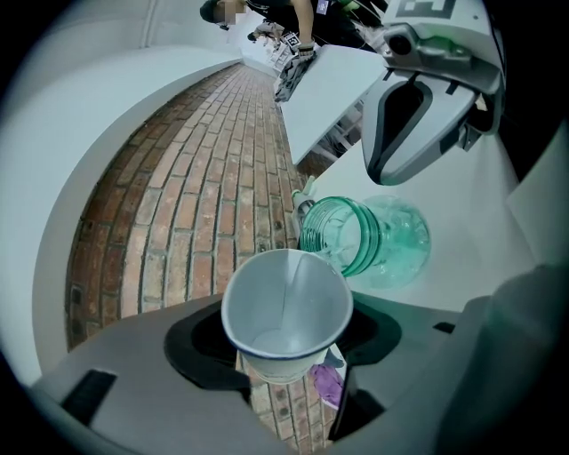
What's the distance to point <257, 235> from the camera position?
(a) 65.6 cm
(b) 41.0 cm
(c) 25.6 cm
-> (b)
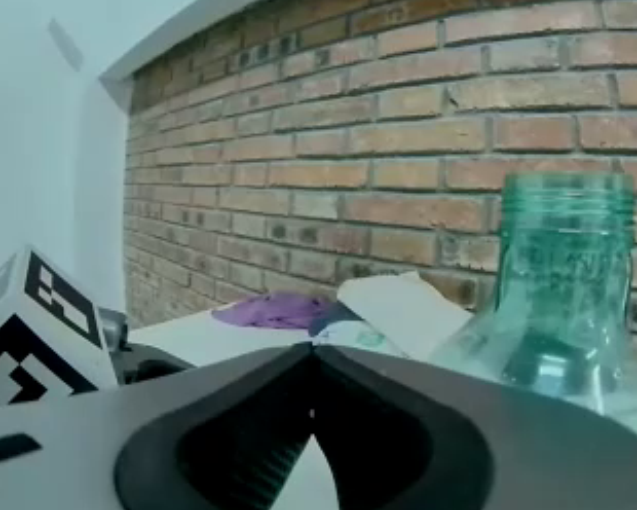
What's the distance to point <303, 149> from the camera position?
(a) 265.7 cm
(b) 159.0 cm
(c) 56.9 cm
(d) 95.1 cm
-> (c)
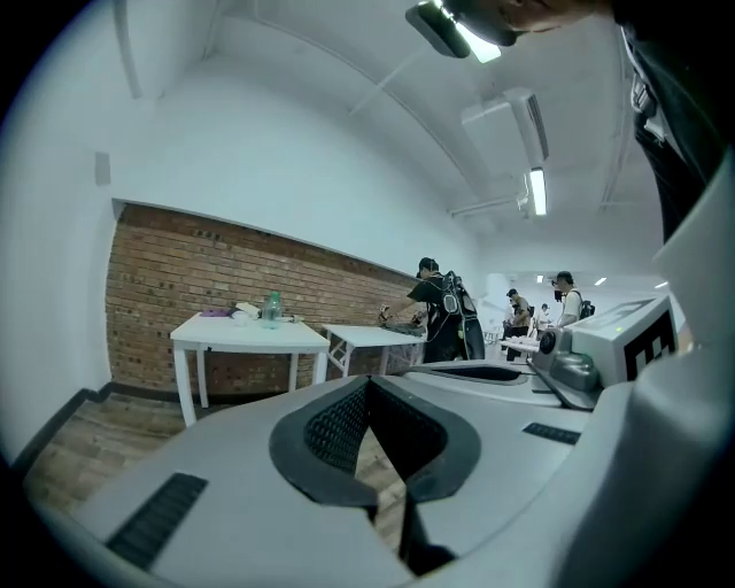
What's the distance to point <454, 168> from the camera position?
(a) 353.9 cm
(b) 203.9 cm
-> (b)
